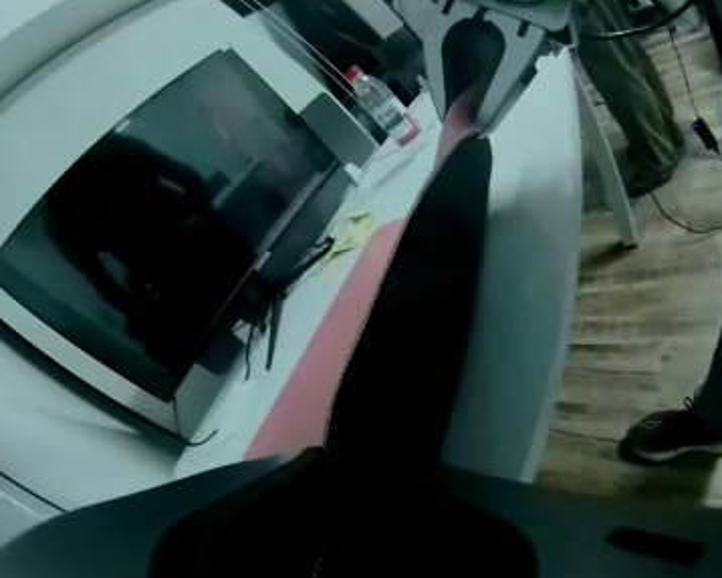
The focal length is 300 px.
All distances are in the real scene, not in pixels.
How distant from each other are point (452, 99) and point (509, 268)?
6.14 inches

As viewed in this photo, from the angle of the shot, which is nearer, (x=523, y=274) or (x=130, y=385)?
(x=523, y=274)

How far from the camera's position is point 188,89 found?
0.462 meters

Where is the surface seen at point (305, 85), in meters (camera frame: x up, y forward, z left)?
(0.783, 1.031, 0.200)

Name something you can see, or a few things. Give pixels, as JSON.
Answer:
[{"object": "mat", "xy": [418, 311]}]

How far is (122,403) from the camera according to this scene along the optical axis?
0.598 m

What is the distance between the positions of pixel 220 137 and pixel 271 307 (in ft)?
1.193

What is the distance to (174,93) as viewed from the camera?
0.447 meters

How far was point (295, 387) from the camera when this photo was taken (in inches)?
15.69

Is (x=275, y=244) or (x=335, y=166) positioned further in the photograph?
(x=335, y=166)

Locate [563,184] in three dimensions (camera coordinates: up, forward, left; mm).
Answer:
(109, 280, -211)

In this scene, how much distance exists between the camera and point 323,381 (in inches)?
14.18

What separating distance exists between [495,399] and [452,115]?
0.706 feet

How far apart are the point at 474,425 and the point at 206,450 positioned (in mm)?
491

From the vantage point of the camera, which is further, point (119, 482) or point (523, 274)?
point (119, 482)

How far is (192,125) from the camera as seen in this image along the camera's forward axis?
0.470m

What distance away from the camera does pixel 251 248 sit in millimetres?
545

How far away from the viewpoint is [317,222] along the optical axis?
0.766m
